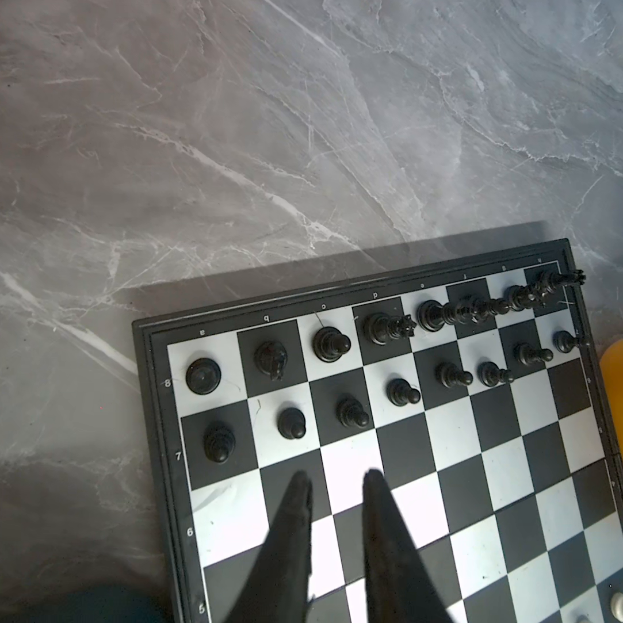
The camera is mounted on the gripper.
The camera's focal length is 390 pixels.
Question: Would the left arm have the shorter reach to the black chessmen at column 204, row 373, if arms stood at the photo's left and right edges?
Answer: yes

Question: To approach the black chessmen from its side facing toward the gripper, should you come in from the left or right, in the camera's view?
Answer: right

